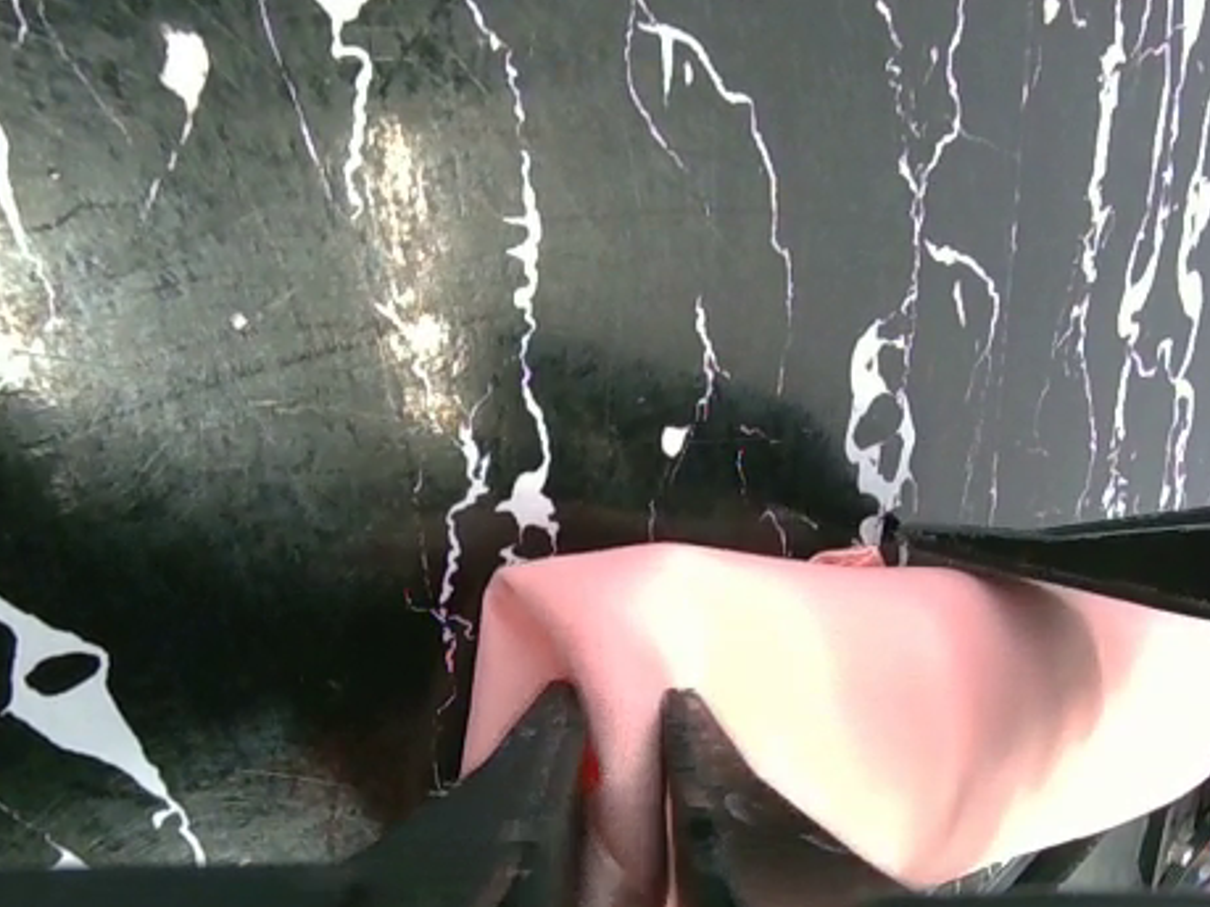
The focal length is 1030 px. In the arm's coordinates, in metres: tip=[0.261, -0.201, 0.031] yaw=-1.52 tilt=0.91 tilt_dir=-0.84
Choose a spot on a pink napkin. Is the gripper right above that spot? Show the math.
Pink napkin: at (966, 723)
Where the gripper would land: (534, 663)
Gap right in the picture ≈ 0.065 m
Gap up in the picture ≈ -0.019 m
Picture right, in the arm's axes = (cos(yaw), sin(yaw)) = (cos(-1.52), sin(-1.52)) = (0.051, -0.999)
Picture up, in the arm's axes = (-sin(yaw), cos(yaw)) = (0.999, 0.051)
Move = gap right · picture right + gap up · picture up = 0.065 · (0.051, -0.999) + (-0.019) · (0.999, 0.051) = (-0.016, -0.066) m
Goal = tip + move = (0.261, -0.201) + (-0.016, -0.066) = (0.245, -0.267) m
Length of the move = √((-0.016)² + (-0.066)²) = 0.068 m
Lined up (within 0.02 m)? 0.068 ≥ 0.02, so no
